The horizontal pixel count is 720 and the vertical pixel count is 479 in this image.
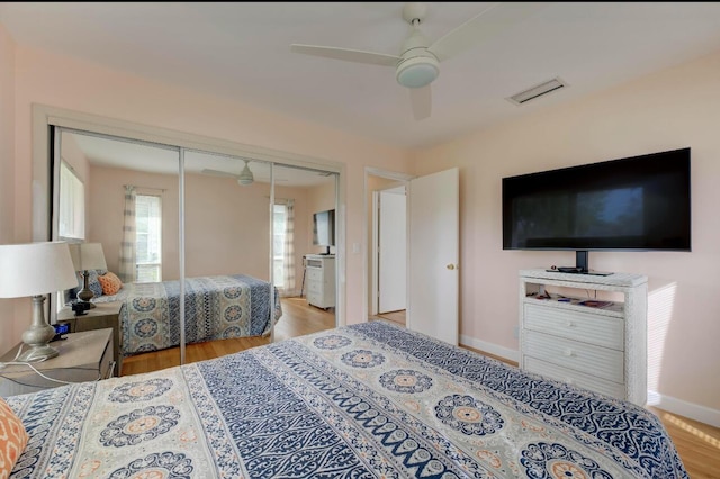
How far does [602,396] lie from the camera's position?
1.15 metres

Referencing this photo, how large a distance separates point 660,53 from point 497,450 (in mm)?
2312

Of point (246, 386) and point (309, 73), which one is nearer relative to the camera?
point (246, 386)

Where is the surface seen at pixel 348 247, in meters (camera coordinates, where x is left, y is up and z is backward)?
(0.12, -0.09, -3.21)

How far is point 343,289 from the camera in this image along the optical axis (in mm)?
3182

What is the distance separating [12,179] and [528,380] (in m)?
2.85

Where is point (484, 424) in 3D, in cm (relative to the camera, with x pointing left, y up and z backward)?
(-40, -59, -98)

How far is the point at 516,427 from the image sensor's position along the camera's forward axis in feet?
3.16

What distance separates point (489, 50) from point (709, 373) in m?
2.39

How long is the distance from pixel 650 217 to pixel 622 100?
0.89 metres

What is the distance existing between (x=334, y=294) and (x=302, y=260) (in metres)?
0.49

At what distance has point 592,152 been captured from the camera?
7.83 ft

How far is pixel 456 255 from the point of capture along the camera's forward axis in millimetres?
3170

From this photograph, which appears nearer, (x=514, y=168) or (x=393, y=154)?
(x=514, y=168)

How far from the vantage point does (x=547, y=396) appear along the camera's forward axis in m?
1.14

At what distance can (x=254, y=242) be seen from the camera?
279 centimetres

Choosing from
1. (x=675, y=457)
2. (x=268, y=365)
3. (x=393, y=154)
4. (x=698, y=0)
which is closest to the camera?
(x=698, y=0)

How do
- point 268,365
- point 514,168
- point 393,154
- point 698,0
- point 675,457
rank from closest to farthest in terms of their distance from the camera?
point 698,0, point 675,457, point 268,365, point 514,168, point 393,154

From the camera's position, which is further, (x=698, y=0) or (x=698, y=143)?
(x=698, y=143)

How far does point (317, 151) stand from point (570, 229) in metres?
2.27

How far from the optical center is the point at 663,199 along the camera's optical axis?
1942 millimetres

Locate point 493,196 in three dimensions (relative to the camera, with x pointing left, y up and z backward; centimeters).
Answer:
(-132, 43, -305)

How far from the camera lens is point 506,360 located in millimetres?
2916
